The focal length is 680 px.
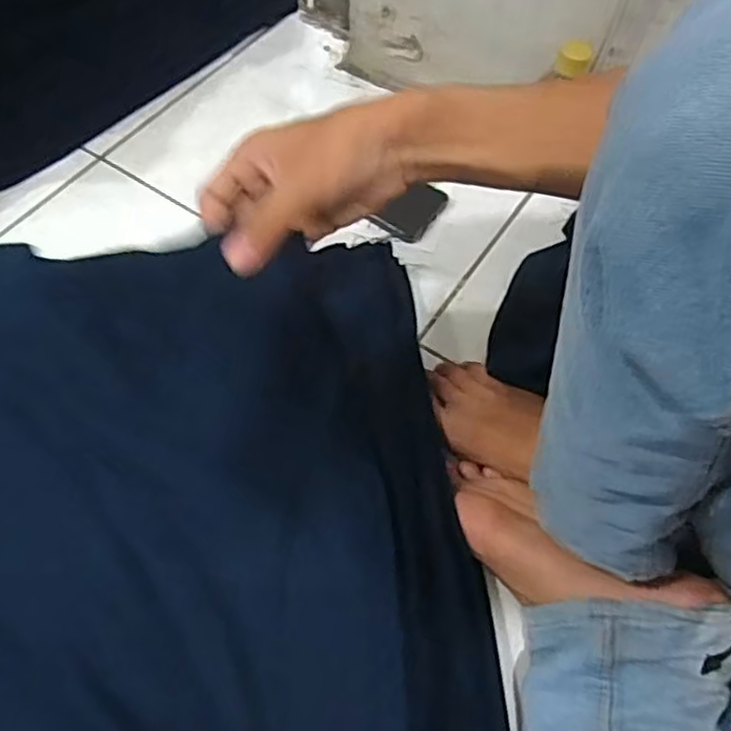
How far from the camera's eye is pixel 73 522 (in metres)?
0.48

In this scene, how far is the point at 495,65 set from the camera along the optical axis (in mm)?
727

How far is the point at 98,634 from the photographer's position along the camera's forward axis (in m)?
0.44

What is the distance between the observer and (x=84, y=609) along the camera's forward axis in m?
0.45

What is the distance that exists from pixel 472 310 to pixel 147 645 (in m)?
0.40

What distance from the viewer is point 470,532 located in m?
0.50

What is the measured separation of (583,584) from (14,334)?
455 mm

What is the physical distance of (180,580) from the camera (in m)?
0.45

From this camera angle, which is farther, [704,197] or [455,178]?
[455,178]

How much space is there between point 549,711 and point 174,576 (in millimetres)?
265

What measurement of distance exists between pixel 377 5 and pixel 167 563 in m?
0.62

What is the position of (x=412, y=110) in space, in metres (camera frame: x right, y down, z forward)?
(0.026, -0.145, 0.388)

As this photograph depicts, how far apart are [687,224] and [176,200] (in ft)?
1.95

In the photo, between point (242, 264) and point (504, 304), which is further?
point (504, 304)

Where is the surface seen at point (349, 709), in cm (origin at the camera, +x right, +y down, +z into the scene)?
(-1.0, 20.6, 40.7)

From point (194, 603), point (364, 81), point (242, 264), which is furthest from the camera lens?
point (364, 81)

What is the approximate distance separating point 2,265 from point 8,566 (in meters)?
0.23

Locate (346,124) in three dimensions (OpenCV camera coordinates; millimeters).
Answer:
(-11, -139, 391)

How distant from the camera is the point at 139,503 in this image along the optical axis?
0.48m

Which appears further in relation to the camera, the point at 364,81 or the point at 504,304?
the point at 364,81

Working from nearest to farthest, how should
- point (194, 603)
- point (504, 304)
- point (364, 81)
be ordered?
point (194, 603) → point (504, 304) → point (364, 81)

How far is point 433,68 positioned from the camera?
2.518ft

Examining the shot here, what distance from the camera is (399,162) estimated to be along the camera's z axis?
40.0cm
